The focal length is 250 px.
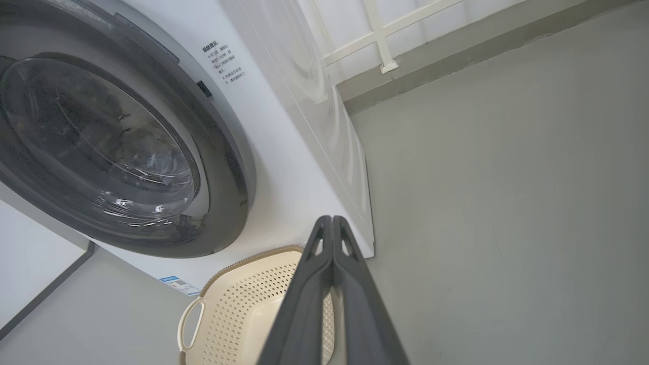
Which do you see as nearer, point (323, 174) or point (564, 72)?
point (323, 174)

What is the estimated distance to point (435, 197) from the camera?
553mm

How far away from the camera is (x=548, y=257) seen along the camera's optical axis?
365 mm

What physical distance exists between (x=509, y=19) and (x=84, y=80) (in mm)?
1265

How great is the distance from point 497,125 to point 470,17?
0.65 meters

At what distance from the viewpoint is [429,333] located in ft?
1.22

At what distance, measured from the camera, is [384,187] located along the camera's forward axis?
653 millimetres

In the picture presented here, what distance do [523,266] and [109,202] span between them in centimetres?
72.0

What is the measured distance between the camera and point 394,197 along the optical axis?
611 mm

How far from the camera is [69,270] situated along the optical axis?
3.836 ft

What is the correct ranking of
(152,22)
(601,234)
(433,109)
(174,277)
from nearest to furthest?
1. (152,22)
2. (601,234)
3. (174,277)
4. (433,109)

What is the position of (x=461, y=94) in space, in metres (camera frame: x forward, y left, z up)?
(0.819, -0.453, 0.297)

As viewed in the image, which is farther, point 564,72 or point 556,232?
point 564,72

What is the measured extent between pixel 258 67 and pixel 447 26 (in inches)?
41.67

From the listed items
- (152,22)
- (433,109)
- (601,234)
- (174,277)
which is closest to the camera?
(152,22)

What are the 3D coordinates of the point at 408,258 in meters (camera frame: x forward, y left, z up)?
(0.476, -0.160, -0.148)

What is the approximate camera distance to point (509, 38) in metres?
0.85

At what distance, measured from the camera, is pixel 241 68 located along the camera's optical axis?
27.9cm

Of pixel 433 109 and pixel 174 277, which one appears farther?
pixel 433 109

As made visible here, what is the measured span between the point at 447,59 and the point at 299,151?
2.795ft

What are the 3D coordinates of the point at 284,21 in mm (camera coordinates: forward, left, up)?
(404, 70, 270)

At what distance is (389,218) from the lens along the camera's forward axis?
22.46 inches

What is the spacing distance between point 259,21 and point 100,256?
1.50 meters
